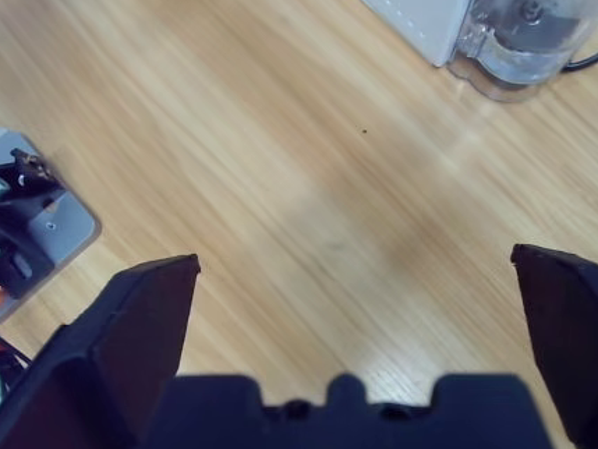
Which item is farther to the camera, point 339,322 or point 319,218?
point 319,218

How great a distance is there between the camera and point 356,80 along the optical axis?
33.6 cm

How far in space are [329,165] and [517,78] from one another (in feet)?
0.476

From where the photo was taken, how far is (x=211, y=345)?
299 mm

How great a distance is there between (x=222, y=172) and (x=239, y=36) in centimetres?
11.2

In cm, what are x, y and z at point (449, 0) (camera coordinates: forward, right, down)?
(26.9, 9.5, -13.9)

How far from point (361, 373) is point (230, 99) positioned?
0.758 feet

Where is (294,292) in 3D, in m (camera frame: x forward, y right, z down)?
(0.301, -0.003, 0.049)

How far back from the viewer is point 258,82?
0.345m

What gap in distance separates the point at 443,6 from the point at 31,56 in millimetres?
323

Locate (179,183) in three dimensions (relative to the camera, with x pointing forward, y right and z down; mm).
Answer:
(332, -90, -30)

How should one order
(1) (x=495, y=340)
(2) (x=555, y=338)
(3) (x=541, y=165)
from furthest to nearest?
(3) (x=541, y=165) → (1) (x=495, y=340) → (2) (x=555, y=338)

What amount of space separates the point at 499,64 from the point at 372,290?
0.584ft

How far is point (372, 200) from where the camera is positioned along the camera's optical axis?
31.1cm

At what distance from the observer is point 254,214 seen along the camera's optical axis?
1.047 feet

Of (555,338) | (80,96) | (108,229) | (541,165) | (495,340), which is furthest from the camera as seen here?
(80,96)

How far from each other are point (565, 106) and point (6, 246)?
41.8 cm

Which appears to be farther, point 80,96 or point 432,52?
point 80,96

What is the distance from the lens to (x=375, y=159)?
0.318 m

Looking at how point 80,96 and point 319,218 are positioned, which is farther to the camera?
point 80,96

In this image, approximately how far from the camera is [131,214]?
1.085 feet

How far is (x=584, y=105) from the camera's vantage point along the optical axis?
0.308 metres

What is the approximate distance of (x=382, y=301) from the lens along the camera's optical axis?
291mm
